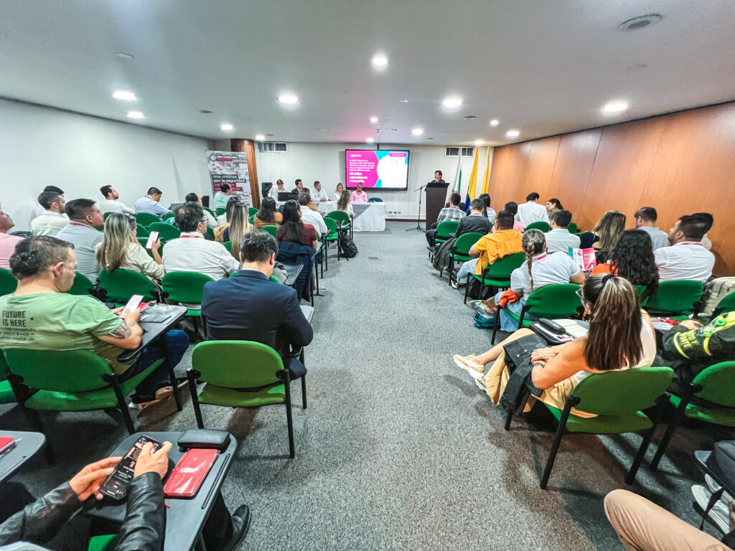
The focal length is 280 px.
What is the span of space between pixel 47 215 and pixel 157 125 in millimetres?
4625

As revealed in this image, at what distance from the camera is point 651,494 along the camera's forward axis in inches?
60.2

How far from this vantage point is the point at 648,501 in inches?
39.3

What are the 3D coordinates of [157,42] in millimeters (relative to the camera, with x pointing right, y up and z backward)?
(-1707, 1890, -2234)

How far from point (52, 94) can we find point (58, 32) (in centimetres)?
289

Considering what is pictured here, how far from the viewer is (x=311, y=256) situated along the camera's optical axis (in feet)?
10.8

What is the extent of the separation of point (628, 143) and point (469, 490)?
6.21 meters

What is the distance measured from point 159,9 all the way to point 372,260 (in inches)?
178

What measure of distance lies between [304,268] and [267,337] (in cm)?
184

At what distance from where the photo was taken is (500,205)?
9.50 meters

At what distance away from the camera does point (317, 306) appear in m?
3.74

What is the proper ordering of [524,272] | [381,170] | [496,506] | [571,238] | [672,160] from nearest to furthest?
[496,506] < [524,272] < [571,238] < [672,160] < [381,170]

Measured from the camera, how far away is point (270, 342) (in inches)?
60.8

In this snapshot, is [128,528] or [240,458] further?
[240,458]

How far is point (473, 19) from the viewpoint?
5.82 ft

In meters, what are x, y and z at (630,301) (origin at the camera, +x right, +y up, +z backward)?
(1.16, -0.12, -1.21)

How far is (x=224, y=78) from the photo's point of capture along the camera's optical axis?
10.1ft

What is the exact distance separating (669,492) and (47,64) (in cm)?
607

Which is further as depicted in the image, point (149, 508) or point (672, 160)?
point (672, 160)

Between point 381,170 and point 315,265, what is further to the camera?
point 381,170

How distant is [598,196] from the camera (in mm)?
5417

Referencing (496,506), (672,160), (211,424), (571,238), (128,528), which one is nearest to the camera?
(128,528)

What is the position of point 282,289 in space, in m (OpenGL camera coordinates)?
(-0.46, -0.08, -1.50)
